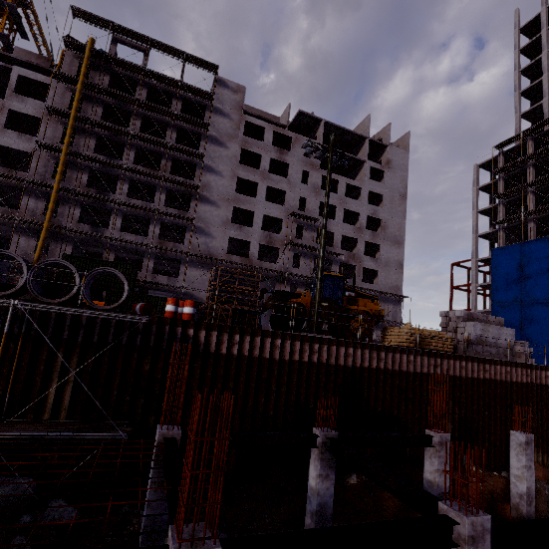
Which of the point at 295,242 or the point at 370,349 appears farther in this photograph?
the point at 295,242

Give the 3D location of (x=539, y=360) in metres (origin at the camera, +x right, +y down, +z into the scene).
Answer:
(31.32, 10.17, 37.33)

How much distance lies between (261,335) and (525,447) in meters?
12.3

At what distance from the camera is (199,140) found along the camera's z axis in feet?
140

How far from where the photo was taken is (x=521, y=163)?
46.0 metres

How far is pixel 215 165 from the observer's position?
133 feet

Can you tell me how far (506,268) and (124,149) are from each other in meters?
51.5

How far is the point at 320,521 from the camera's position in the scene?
9.48m

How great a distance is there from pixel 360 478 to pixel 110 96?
4289 centimetres

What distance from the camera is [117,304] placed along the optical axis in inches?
506

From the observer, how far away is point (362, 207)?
48.1 meters

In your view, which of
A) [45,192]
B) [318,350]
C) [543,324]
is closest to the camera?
[318,350]

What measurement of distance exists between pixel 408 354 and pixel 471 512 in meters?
12.5

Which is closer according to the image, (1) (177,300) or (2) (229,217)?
(1) (177,300)

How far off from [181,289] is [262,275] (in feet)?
33.3

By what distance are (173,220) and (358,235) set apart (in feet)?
84.6

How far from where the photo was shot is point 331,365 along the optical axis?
1548cm

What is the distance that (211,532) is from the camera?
407cm

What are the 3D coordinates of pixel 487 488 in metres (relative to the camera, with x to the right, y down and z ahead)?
(10.10, 10.16, 14.61)

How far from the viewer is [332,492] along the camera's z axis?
32.0ft

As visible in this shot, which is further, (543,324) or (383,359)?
(543,324)

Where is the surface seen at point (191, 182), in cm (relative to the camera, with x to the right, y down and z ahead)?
(-950, -1044, 3716)

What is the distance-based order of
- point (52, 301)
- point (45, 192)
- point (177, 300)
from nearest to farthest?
point (52, 301) → point (177, 300) → point (45, 192)
